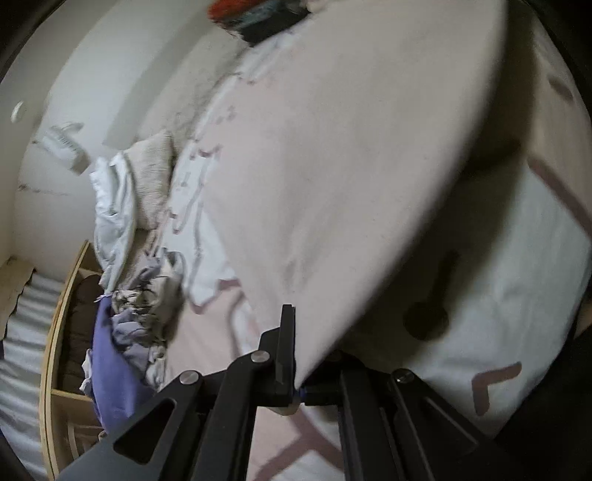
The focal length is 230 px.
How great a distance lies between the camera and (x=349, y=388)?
6.3cm

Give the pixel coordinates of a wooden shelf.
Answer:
[56,333]

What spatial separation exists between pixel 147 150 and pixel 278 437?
33.68 inches

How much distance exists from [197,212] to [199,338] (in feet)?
0.741

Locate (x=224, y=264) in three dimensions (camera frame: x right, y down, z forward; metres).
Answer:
(-0.073, 0.011, 0.231)

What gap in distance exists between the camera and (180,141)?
0.674m

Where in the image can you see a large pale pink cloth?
(333, 167)

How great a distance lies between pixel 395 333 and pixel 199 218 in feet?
1.101

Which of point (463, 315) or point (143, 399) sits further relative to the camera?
point (143, 399)

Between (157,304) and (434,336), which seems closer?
(434,336)

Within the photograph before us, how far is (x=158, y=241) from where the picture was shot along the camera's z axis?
0.563 meters

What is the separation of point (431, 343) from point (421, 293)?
2.2 cm

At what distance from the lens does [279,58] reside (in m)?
0.332

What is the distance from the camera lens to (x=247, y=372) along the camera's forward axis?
2.77 inches

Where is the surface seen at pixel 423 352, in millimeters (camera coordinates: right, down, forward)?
(53, 40, 76)

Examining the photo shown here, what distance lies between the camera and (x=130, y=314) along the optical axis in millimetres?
310

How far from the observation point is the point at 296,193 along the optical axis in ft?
0.526

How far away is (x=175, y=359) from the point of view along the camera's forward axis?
0.847 feet

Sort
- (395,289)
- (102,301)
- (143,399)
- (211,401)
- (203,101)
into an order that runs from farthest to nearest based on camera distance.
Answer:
(203,101)
(102,301)
(143,399)
(395,289)
(211,401)
